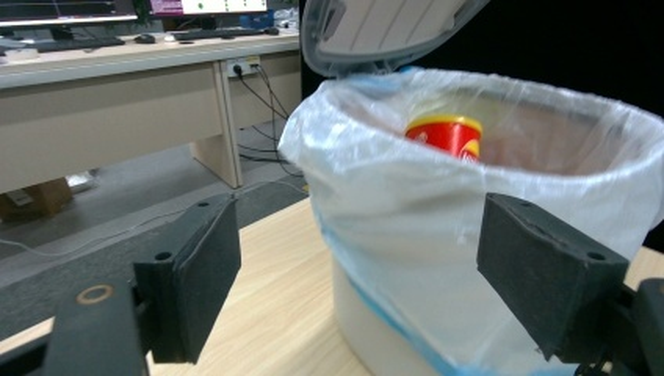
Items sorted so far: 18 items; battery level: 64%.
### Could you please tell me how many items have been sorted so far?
So far, 18 items have been sorted.

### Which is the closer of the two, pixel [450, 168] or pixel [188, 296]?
pixel [188, 296]

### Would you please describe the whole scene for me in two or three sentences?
A white bin with a plastic liner and its lid raised stands on a light wood-look surface, with a red and yellow item inside. Dark gripper fingers appear on both sides of the view. Behind, there is a desk with monitors, keyboards and mice, with cables hanging down near its leg.

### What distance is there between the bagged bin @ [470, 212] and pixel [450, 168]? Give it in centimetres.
roughly 2.4 cm

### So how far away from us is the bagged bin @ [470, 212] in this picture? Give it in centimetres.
roughly 16.5 cm

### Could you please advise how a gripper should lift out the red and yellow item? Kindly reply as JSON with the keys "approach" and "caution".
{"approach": "Come in from above through the opening and grasp the item gently by its sides.", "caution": "Avoid catching the thin plastic liner or bumping the raised lid."}

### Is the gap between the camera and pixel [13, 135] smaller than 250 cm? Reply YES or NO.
YES

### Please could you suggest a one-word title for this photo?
Disposal

